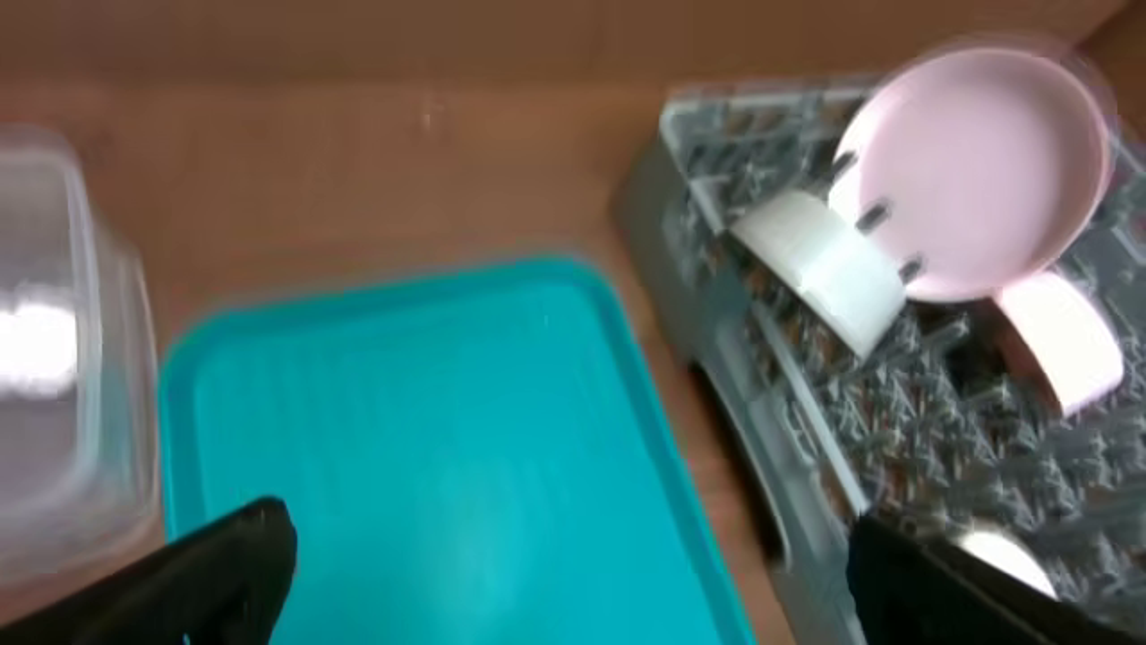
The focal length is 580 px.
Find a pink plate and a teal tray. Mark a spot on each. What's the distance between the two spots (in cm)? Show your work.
Pink plate: pixel (976, 137), depth ~ 44.0 cm
Teal tray: pixel (436, 405), depth ~ 38.7 cm
Difference in the image plane ~ 44.5 cm
Depth difference = 44.0 - 38.7 = 5.3 cm
Straight-line distance = sqrt(difference in the image plane**2 + depth difference**2) = sqrt(44.5**2 + 5.3**2) = 44.8 cm
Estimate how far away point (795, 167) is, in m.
0.531
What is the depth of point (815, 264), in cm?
31.9
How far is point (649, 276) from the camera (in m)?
0.464
